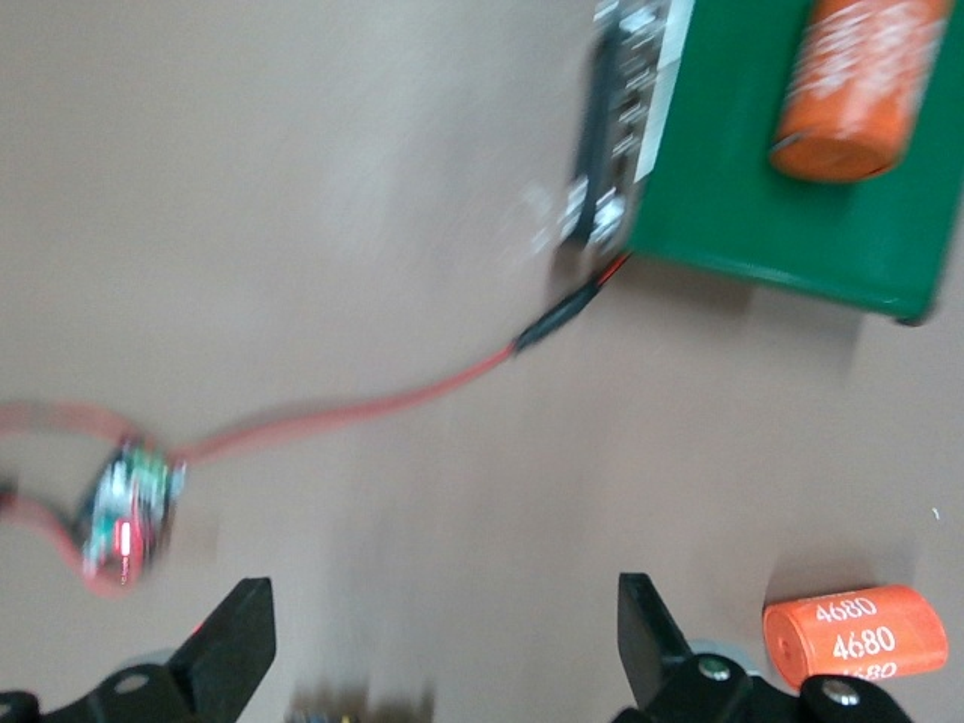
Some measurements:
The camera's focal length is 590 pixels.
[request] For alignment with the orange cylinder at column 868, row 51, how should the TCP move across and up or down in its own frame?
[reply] right 6.5 inches / up 7.2 inches
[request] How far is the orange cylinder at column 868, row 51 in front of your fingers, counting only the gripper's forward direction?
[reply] 3.5 inches
